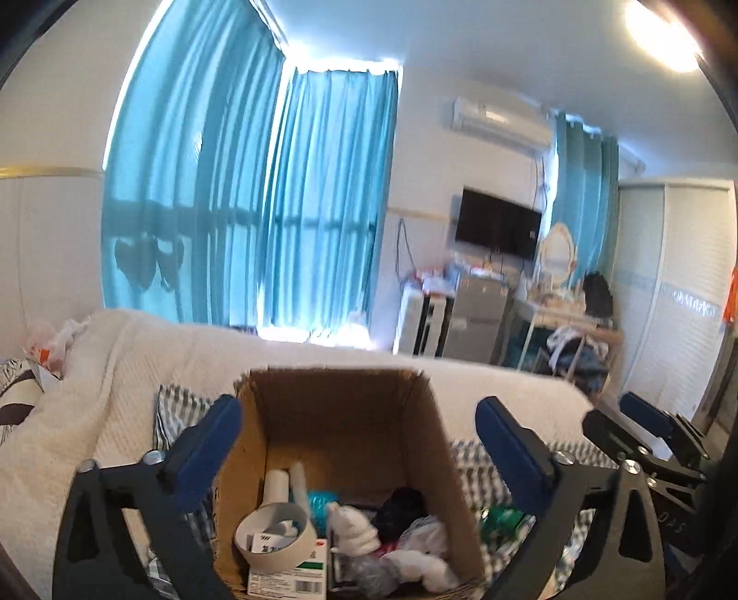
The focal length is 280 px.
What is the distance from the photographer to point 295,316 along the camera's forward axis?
7.683 feet

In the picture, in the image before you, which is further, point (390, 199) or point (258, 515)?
point (390, 199)

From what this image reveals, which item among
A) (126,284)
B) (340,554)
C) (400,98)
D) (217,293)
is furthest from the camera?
(400,98)

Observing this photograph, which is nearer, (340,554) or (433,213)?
(340,554)

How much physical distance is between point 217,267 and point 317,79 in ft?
5.846

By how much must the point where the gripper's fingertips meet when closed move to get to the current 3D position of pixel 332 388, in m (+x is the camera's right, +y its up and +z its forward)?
(-0.031, -0.054, 0.211)

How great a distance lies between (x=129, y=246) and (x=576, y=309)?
2.809 meters

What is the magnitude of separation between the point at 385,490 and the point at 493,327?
1.760 m

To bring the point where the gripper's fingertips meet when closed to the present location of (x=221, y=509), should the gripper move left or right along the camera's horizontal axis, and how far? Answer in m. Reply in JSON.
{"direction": "left", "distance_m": 0.119}

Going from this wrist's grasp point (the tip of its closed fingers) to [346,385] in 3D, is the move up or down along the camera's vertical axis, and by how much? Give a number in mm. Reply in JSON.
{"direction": "down", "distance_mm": 48}

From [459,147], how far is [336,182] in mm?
1005

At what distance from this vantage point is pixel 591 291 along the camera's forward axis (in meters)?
1.846

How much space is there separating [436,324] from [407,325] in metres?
0.187

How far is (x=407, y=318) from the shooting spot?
1.807m

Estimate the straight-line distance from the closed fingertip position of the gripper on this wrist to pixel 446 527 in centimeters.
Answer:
21.7

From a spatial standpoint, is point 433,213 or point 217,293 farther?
point 433,213

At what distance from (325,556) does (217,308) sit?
1542 millimetres

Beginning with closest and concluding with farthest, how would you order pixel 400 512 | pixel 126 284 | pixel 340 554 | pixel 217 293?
pixel 340 554 < pixel 400 512 < pixel 126 284 < pixel 217 293

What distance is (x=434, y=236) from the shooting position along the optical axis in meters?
2.027

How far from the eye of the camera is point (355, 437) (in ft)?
1.320

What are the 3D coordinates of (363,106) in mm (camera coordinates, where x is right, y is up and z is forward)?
(38, 1672, 1815)

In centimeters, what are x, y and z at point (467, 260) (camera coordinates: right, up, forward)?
(83.4, 42.6, 202.8)

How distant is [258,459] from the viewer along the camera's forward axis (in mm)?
319

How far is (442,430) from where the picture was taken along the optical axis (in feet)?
0.888

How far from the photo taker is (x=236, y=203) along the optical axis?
1.588 metres

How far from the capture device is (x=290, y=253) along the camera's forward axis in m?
2.193

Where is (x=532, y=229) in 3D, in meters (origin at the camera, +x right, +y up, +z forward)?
(1.384, 0.696, 1.886)
